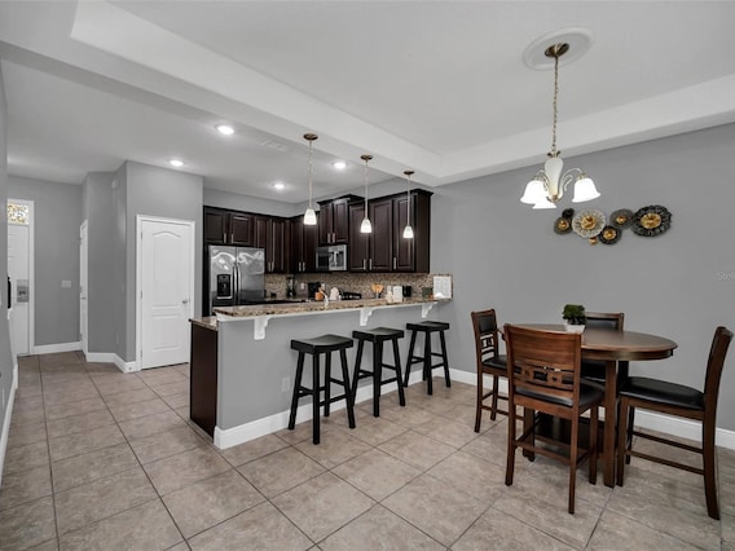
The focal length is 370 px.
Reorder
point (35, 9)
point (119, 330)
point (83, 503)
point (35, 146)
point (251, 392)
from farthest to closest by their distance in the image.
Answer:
point (119, 330) > point (35, 146) > point (251, 392) > point (83, 503) > point (35, 9)

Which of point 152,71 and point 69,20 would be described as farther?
point 152,71

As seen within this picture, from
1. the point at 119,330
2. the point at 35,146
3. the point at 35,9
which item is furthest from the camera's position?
the point at 119,330

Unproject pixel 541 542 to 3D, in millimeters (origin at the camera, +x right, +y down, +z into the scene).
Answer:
(880, 1361, 1920)

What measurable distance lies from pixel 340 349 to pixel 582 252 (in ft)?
8.48

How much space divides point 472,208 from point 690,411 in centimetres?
289

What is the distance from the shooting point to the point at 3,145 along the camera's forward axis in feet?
9.06

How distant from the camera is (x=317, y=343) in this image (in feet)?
9.93

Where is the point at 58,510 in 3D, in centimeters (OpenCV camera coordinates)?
(-175, 133, 199)

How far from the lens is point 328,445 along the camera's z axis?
286 centimetres

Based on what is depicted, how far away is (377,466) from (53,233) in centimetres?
627

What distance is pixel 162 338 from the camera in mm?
4927

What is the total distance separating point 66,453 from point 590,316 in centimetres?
430

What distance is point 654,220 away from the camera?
334 centimetres

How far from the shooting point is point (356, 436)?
304cm

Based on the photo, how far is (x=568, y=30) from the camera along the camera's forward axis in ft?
7.48

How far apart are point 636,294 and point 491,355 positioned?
1707 millimetres

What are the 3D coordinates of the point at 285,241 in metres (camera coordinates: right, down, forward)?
(-1.53, -0.63, 6.70)

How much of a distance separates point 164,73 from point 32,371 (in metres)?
4.63

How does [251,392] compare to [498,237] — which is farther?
[498,237]

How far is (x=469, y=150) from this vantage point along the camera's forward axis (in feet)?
14.1

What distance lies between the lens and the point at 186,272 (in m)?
5.13

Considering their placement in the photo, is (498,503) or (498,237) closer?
(498,503)
